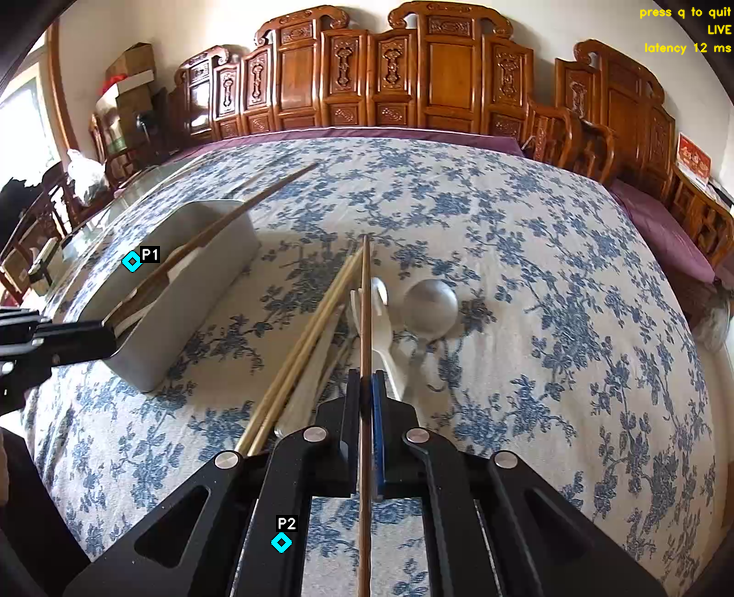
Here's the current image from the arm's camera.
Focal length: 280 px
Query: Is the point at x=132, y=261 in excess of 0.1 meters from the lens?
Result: Yes
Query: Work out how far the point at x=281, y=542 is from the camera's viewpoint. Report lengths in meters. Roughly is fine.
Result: 0.04 meters
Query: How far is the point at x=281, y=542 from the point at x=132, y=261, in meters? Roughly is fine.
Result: 0.32 meters
